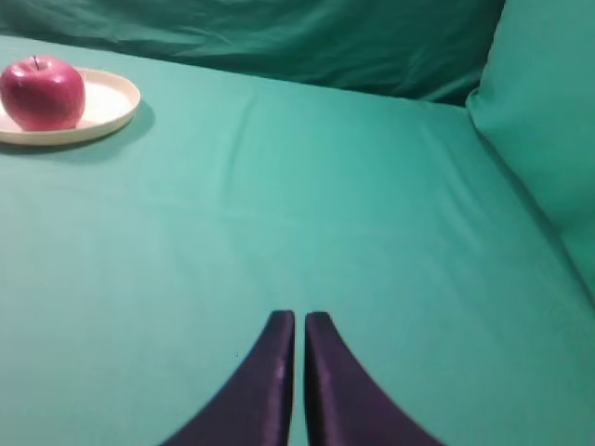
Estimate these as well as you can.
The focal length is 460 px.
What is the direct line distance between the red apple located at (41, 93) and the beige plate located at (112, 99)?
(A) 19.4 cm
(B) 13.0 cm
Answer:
(B)
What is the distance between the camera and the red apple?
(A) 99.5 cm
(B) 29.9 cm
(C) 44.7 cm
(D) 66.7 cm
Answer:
(C)
